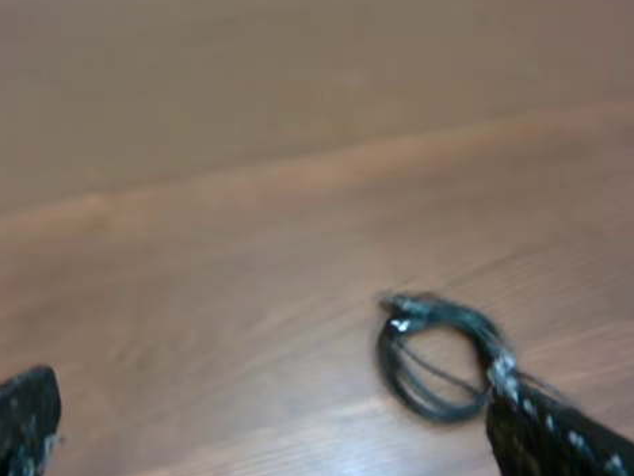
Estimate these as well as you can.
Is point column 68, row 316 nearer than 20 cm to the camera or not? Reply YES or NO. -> NO
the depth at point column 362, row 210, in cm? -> 59.6
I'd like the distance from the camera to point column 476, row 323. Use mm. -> 472
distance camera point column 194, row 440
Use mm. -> 391
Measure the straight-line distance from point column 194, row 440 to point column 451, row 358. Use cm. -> 26.6
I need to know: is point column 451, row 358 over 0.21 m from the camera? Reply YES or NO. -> YES
